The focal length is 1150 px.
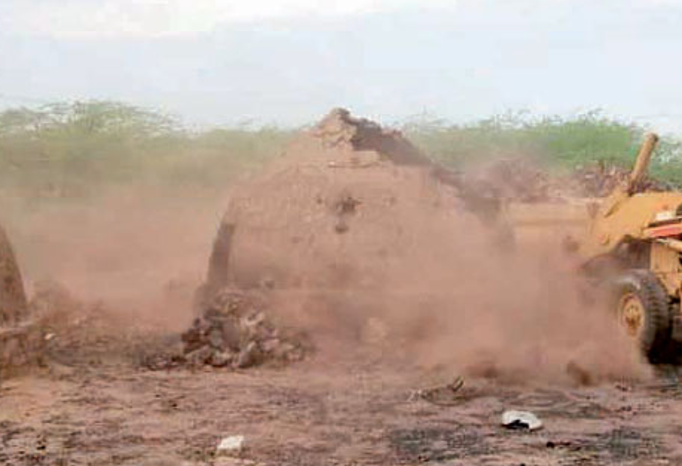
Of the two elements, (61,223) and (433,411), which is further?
(61,223)

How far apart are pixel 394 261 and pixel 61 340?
4694mm

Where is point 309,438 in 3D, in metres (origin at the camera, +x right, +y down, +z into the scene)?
(-0.25, 1.65, 9.19)

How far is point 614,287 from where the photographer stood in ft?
43.3

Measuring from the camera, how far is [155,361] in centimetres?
1349

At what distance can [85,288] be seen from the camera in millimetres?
19831

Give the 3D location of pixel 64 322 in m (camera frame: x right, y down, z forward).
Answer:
(-3.96, 1.29, 16.64)

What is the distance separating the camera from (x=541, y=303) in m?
13.7

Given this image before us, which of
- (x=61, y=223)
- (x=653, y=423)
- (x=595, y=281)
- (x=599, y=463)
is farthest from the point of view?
(x=61, y=223)

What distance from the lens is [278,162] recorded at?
1532cm

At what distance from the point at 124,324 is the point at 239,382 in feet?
16.5

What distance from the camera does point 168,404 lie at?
1079 centimetres

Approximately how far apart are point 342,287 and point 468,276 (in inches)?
61.0

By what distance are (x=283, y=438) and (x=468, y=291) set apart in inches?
201

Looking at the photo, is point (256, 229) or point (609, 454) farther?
point (256, 229)

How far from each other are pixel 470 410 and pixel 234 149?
1896 cm

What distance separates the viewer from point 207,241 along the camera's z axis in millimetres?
22139

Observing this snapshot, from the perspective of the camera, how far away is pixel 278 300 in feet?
45.9

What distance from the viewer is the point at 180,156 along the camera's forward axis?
90.2 ft

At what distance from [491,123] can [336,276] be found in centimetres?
1873

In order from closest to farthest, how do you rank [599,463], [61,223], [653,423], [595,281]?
1. [599,463]
2. [653,423]
3. [595,281]
4. [61,223]

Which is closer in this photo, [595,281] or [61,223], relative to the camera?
[595,281]

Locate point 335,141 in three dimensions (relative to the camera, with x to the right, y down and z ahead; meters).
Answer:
(-0.08, -1.20, 15.15)
